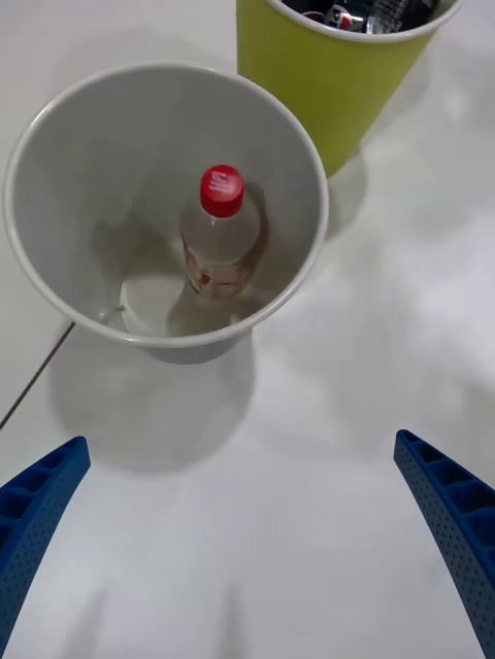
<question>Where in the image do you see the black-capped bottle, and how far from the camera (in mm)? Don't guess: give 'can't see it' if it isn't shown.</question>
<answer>can't see it</answer>
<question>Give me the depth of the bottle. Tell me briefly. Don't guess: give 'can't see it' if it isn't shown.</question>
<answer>310 mm from the camera.</answer>
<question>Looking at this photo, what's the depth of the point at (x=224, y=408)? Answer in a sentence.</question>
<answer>Its depth is about 453 mm.</answer>
